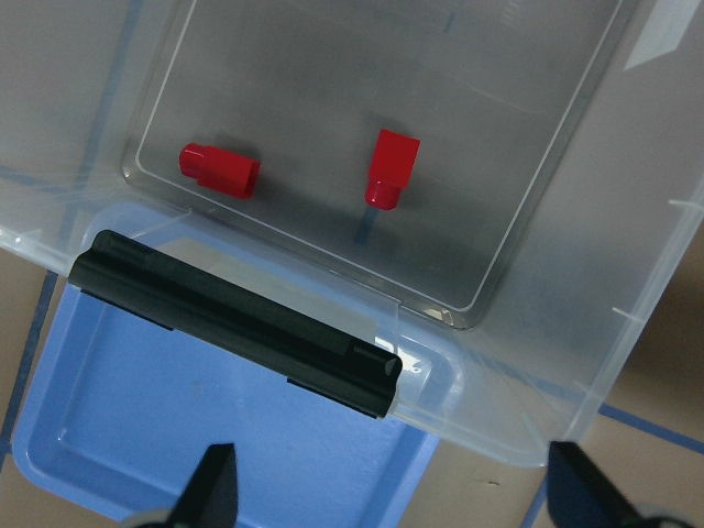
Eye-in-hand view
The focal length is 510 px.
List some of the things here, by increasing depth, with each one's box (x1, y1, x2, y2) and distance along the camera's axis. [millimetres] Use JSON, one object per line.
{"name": "red plastic block", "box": [365, 129, 420, 210], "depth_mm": 382}
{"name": "red plastic block", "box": [179, 143, 260, 199], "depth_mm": 393}
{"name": "clear plastic bin", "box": [0, 0, 704, 465], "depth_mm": 423}
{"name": "blue plastic tray", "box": [13, 286, 437, 528], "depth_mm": 460}

